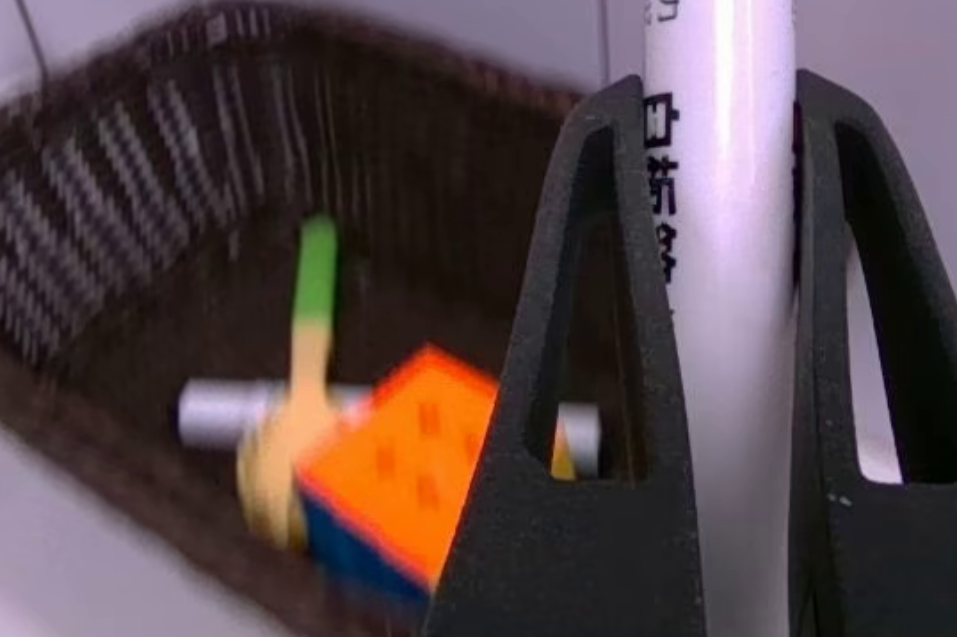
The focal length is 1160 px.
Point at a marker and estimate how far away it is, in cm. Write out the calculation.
Position in the image: (728, 257)
Endpoints: (646, 98), (792, 98)
Apparent size = 792 - 646 = 146 px
Physical size ≈ 1.5 cm
Depth = focal length · physical size / apparent size = 1160 · 1.5 / 146 = 11.9 cm
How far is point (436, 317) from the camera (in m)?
0.460
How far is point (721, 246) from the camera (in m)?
0.116
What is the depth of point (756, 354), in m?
0.115
